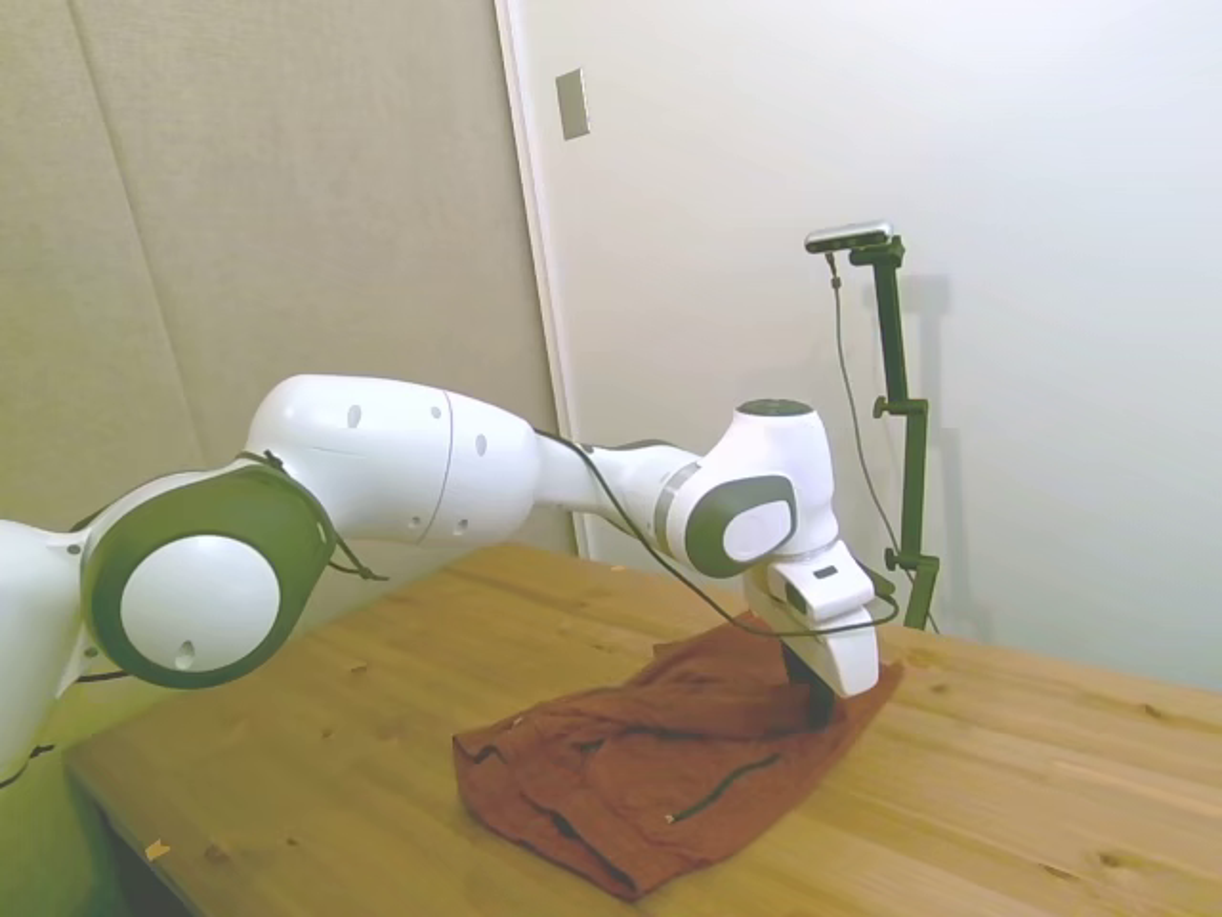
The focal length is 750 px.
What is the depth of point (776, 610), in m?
0.76
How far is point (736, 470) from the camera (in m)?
0.62
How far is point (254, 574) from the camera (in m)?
0.37
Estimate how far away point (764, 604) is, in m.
0.78
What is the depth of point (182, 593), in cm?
35.3
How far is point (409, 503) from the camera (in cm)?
46.5
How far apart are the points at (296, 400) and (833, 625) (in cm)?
46.3
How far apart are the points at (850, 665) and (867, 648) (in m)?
0.02
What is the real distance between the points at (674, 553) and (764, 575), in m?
0.11
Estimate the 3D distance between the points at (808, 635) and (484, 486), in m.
0.37
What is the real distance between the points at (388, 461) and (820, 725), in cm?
53.0
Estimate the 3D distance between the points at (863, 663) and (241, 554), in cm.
50.4
